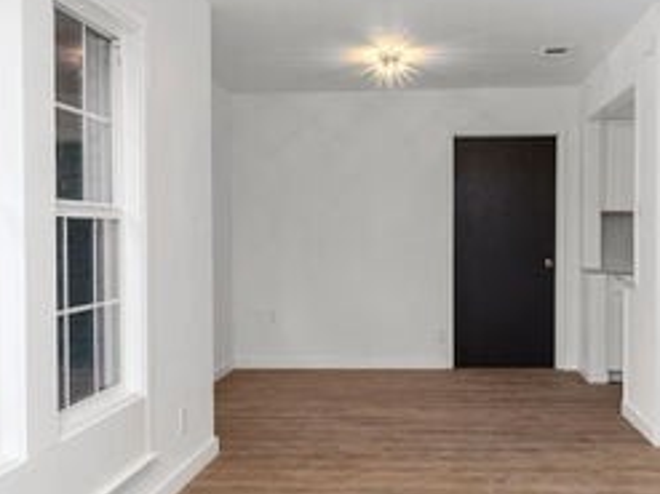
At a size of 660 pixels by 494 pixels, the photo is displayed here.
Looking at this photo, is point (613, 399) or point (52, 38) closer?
point (52, 38)

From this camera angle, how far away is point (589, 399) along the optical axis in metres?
6.05

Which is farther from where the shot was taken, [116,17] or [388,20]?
[388,20]

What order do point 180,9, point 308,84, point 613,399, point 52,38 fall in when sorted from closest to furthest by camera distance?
point 52,38
point 180,9
point 613,399
point 308,84

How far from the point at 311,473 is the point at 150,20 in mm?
2406

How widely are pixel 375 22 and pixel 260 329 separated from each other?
3570 mm

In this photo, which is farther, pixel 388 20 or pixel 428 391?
pixel 428 391

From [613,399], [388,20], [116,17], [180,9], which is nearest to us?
[116,17]

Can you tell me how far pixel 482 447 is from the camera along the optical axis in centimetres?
477

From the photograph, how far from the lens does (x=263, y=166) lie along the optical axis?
7755 mm

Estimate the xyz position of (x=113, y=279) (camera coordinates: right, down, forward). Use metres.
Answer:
(-0.93, 0.14, 3.60)

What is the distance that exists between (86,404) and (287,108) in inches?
190

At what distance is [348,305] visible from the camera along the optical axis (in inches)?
302

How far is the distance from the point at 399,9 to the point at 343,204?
301cm

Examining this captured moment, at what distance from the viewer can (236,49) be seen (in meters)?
5.95

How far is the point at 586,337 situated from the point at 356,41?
11.0 feet

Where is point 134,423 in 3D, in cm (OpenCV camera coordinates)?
(-82, 76, 353)

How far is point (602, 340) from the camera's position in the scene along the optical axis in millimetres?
6756

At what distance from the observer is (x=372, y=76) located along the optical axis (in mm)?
6772

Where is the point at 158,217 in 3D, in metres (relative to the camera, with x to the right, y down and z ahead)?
(-0.78, -0.13, 3.86)

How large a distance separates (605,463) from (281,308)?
398 centimetres

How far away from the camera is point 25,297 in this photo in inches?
103

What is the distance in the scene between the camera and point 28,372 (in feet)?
8.62
